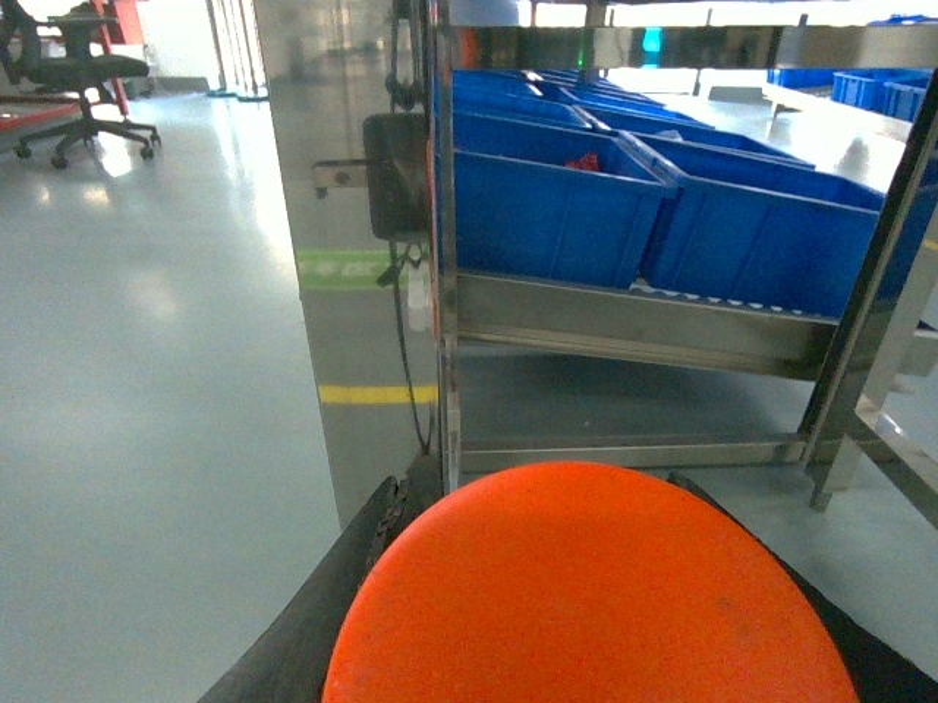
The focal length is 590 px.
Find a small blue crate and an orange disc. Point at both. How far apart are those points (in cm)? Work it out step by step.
Small blue crate: pixel (575, 242), depth ≈ 84.6 cm
Orange disc: pixel (554, 582), depth ≈ 6.1 cm
Difference across the image ≈ 23.2 cm
Depth difference = 84.6 - 6.1 = 78.5 cm
Total distance = √(difference across the image² + depth difference²) = √(23.2² + 78.5²) = 81.9 cm
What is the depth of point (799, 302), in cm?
93.7
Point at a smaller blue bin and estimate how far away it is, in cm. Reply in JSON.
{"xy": [535, 110], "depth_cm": 146.3}
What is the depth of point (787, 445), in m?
0.962
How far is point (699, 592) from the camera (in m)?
0.063
